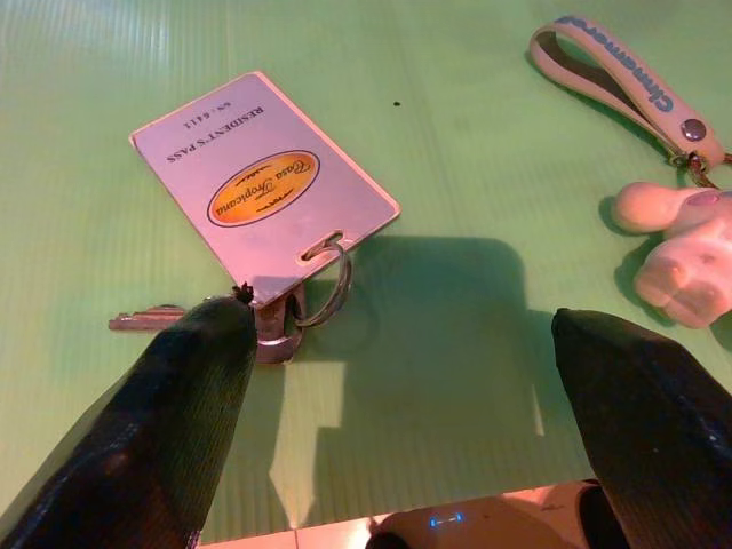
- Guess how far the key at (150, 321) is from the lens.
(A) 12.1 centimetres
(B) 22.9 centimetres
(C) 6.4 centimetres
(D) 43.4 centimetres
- A
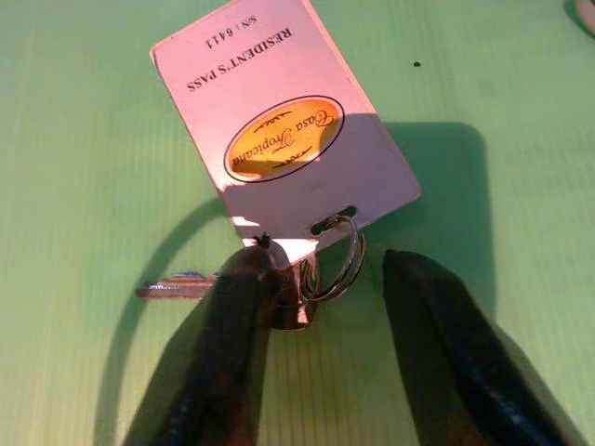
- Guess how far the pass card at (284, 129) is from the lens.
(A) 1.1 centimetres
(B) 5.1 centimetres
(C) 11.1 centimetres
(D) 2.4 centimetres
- C
